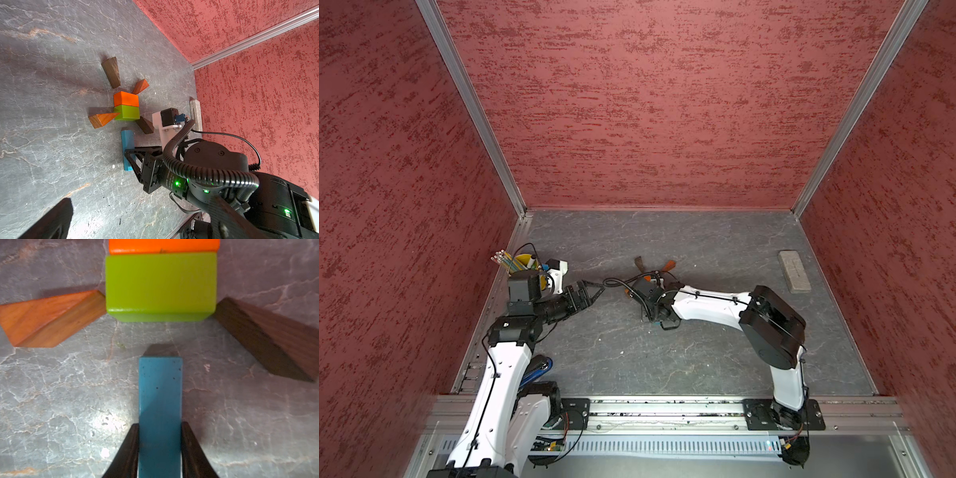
Would you need to slide right to line up with the green block at <127, 112>? Write 1 for yes and 0 for no.
=> 0
Would you need to slide right to line up with the orange block at <126, 99>? Write 1 for yes and 0 for no.
=> 0
How far ahead of the fingertips, in the direction they point, is the green block at <127, 112>?
=> about 24.4 cm
Is the gripper going to be short of the orange block at <126, 99> even after moving 20 cm in the direction it points? Write 1 for yes and 0 for no.
=> 1
